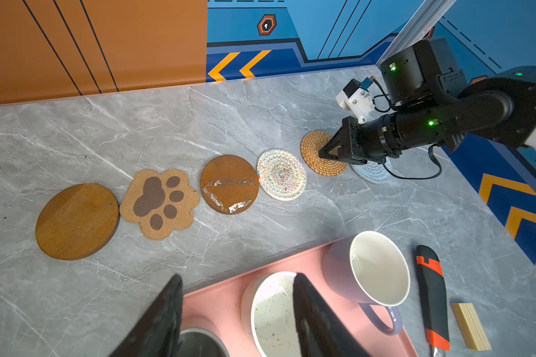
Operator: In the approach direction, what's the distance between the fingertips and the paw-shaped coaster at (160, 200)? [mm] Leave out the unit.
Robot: 234
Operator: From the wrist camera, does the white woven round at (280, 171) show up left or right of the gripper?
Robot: right
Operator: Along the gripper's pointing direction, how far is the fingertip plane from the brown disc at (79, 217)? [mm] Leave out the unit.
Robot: 195
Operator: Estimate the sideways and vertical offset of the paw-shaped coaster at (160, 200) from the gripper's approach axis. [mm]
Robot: 130 left, 120 down
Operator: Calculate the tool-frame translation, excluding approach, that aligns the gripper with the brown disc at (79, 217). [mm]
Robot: 240 left, 122 down
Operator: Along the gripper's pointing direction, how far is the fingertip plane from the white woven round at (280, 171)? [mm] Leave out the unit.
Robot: 311
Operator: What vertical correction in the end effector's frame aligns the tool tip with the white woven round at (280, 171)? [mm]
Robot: 109 down
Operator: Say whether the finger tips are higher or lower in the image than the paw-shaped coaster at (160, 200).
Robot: lower
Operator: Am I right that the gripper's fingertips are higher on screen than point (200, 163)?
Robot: no
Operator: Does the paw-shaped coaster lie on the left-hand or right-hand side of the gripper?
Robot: left
